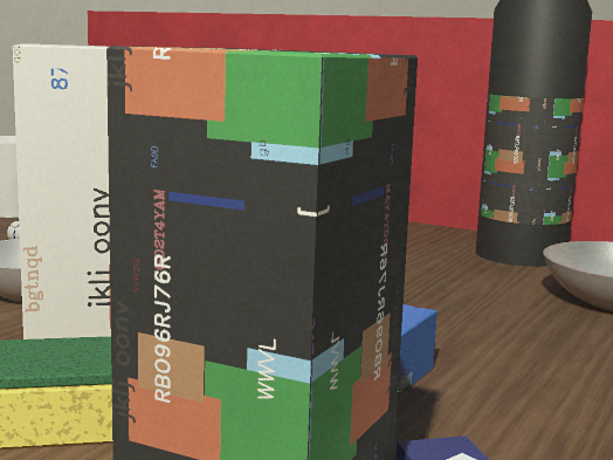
<question>Pick the farther one: the box seen at (63, 190) or point (112, 96).</question>
<answer>The box seen at (63, 190).</answer>
<question>Tell me how far into the scene the sponge seen at (43, 393) sits, measured from the camera.</question>
<answer>42.2 centimetres.</answer>
<question>Find the distance between point (426, 388) and the camera.</question>
<answer>52.0 centimetres.</answer>
